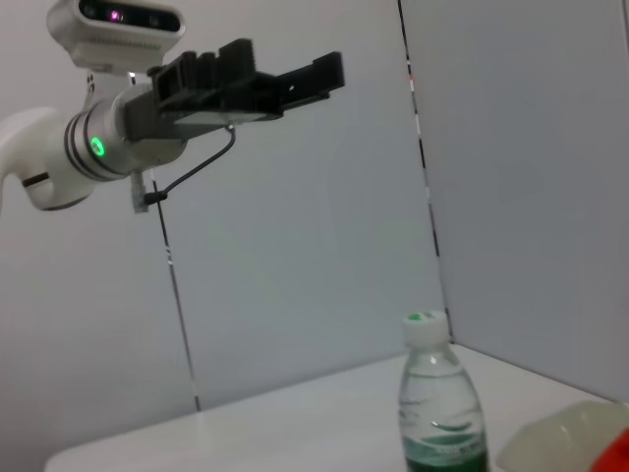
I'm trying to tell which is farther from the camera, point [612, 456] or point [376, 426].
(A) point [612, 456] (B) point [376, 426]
(B)
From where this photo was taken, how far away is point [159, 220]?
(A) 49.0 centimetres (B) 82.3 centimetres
(B)
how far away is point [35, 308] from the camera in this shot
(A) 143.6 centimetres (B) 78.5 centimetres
(B)
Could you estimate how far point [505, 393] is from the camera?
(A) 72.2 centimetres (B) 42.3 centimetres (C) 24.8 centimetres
(A)
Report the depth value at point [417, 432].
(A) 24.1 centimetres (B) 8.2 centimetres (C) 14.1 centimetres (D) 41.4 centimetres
(D)
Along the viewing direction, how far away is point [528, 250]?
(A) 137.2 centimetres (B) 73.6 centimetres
(B)
